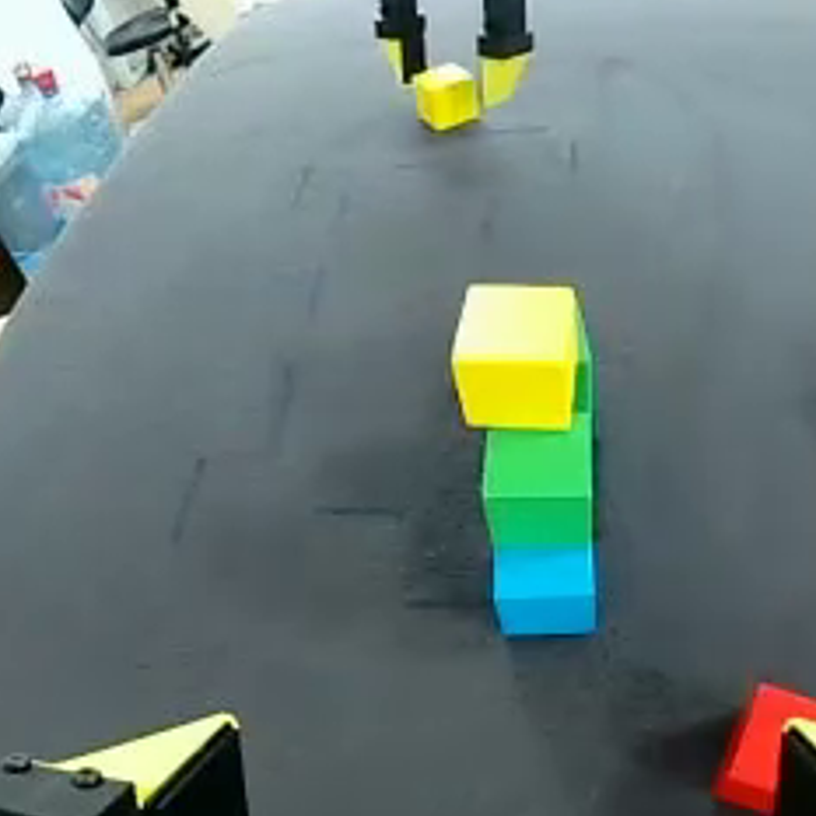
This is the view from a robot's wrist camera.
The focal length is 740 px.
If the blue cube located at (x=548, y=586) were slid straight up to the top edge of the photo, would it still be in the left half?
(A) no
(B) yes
(A)
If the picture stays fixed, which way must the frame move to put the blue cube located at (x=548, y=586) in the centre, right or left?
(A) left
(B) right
(B)
